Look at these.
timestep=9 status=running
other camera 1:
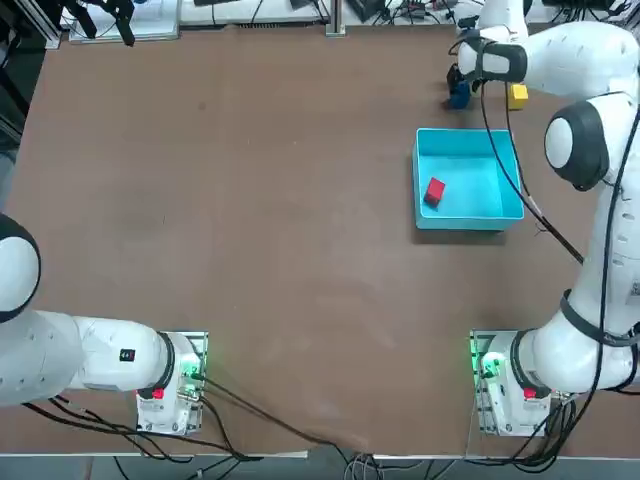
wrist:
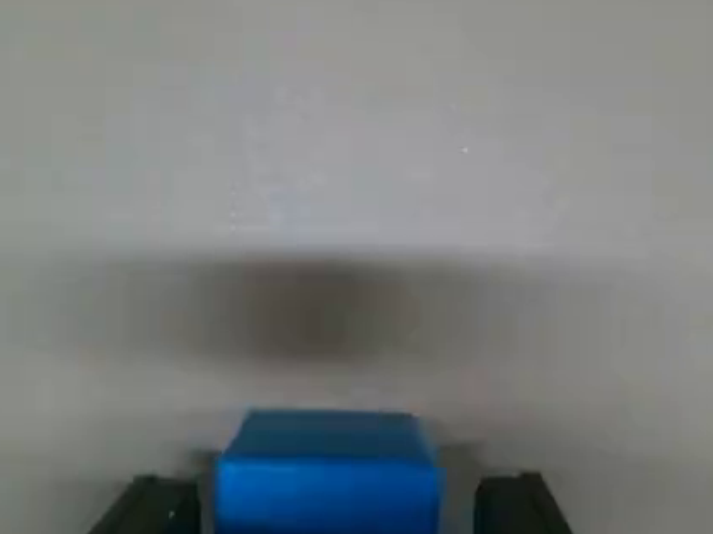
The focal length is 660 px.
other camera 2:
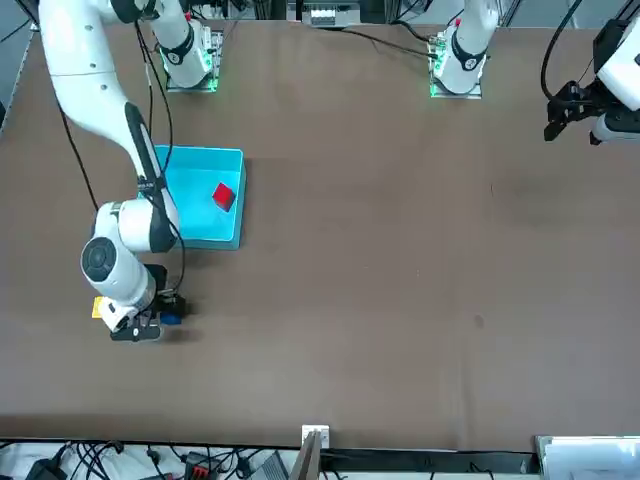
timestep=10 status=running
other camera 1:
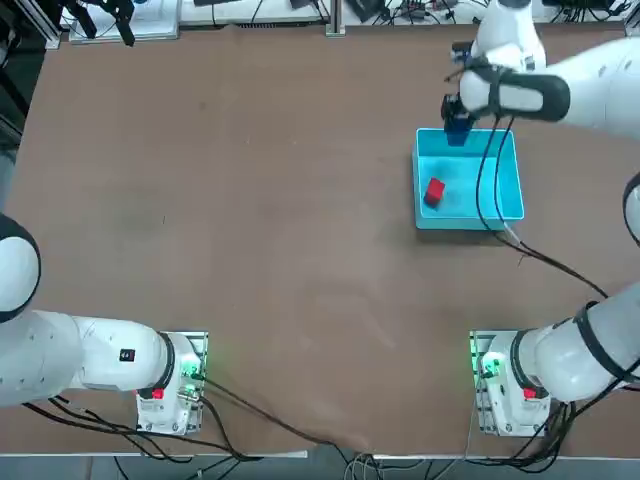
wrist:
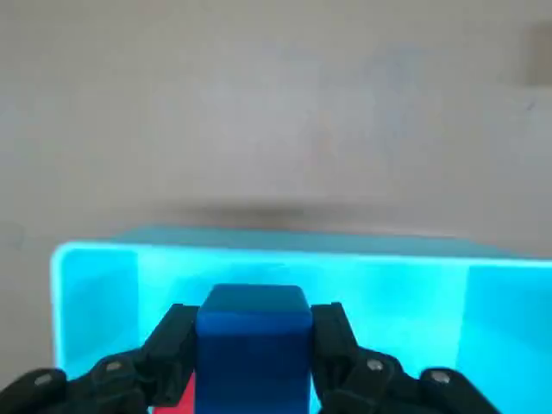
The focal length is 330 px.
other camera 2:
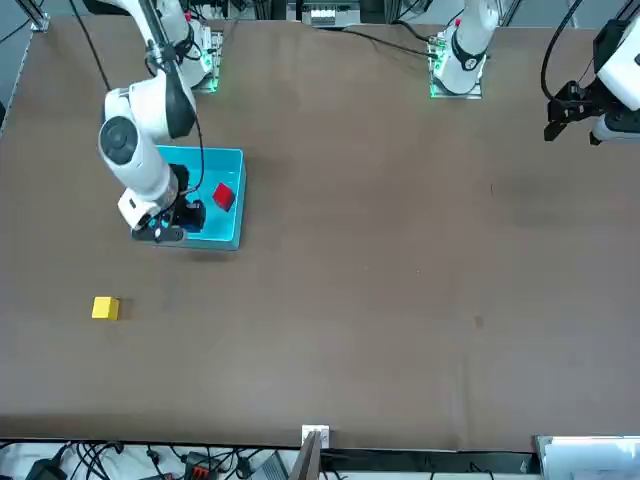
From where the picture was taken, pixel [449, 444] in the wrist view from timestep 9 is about 19.0 cm away.
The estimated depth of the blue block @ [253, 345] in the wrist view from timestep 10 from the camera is 12.1 cm.
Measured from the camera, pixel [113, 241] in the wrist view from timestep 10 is 20.5 cm away.
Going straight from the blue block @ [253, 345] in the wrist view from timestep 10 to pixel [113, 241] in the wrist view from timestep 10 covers 12.9 cm.
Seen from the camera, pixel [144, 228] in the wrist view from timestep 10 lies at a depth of 27.8 cm.
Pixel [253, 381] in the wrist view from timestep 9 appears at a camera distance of 18.8 cm.
